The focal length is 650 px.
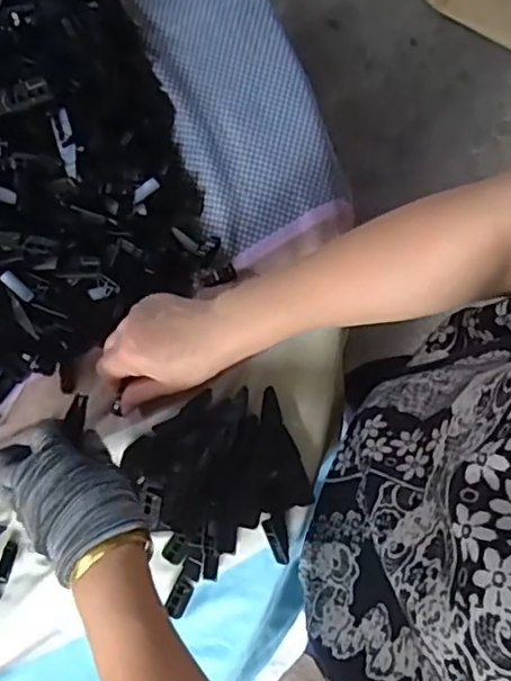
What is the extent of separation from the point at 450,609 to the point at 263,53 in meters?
0.521

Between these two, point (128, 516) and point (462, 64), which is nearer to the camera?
point (128, 516)

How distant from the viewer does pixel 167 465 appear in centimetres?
51.5

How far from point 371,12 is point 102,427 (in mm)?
1410

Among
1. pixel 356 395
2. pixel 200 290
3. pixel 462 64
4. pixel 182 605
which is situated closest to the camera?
pixel 182 605

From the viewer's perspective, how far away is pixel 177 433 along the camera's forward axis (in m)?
0.528

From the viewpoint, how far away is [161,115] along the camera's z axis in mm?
597

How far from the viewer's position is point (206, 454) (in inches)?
19.43

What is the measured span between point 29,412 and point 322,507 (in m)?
0.251

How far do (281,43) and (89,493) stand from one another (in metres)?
0.449

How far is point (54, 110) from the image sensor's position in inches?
20.21

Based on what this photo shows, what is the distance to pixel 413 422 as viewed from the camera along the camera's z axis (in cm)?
43.4

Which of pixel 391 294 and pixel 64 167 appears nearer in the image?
pixel 391 294

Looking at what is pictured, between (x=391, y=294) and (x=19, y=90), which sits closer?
(x=391, y=294)

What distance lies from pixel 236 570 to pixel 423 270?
274mm

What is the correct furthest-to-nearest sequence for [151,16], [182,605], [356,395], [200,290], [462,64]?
[462,64] > [356,395] > [151,16] > [200,290] > [182,605]

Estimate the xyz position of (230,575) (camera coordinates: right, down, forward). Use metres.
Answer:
(-0.021, 0.187, 0.510)

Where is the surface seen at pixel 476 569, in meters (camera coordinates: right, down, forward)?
(0.086, 0.090, 0.257)

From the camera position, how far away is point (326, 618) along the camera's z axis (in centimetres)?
42.5

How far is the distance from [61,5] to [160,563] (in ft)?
1.553

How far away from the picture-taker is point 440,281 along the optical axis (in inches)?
16.22

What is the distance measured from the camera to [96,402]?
53.2cm

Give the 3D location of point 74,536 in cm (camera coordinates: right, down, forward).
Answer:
(-11.3, 12.2, 39.6)
